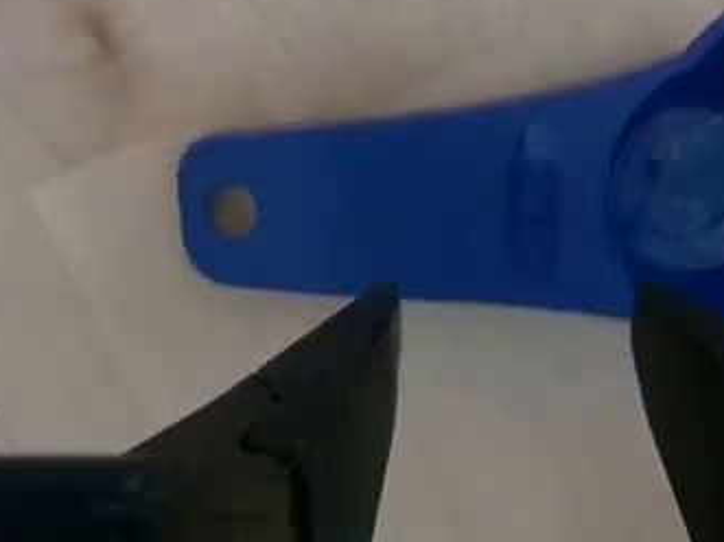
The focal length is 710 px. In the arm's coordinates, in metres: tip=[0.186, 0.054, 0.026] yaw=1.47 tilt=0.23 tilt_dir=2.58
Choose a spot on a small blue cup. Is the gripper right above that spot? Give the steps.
Small blue cup: at (705, 199)
Going straight down, the gripper lands at: (497, 284)
Offset right in the image ≈ 0.042 m
Offset up in the image ≈ 0.012 m
Image right, in the arm's axes = (cos(yaw), sin(yaw)) = (cos(1.47), sin(1.47)) = (0.101, 0.995)
Image up, in the arm's axes = (-sin(yaw), cos(yaw)) = (-0.995, 0.101)
Move = offset right * image right + offset up * image up = 0.042 * (0.101, 0.995) + 0.012 * (-0.995, 0.101) = (-0.008, 0.043) m
Goal = tip + move = (0.186, 0.054) + (-0.008, 0.043) = (0.178, 0.097) m
Distance to move = sqrt((-0.008)^2 + 0.043^2) = 0.044 m
Lined up (within 0.02 m)? 0.044 >= 0.02, so no
